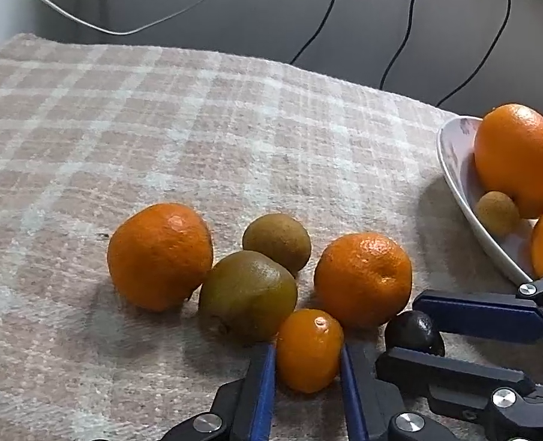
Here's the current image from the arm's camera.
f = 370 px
[request] How far away from the viewer does the spot at (288, 386) sit?
[1] 115 mm
[2] 30 mm
[3] 74 mm
[4] 47 mm
[reply] 1
[request] Of the two, the spot at (434, 314) and the spot at (16, 311), which one is farther back?
[1] the spot at (16, 311)
[2] the spot at (434, 314)
[reply] 2
[request] Are the camera and the spot at (497, 6) separated by more than 600 mm?
[1] Yes
[2] No
[reply] 2
